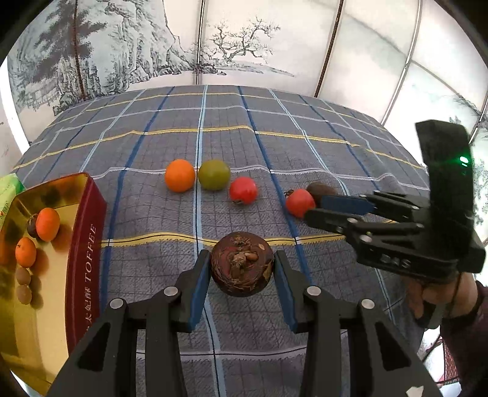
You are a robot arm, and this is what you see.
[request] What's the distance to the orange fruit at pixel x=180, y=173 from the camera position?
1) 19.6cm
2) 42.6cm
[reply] 1)
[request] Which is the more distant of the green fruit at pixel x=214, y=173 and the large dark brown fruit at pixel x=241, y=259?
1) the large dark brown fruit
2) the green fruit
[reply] 2)
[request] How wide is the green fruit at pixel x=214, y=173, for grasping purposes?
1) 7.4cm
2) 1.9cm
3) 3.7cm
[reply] 3)
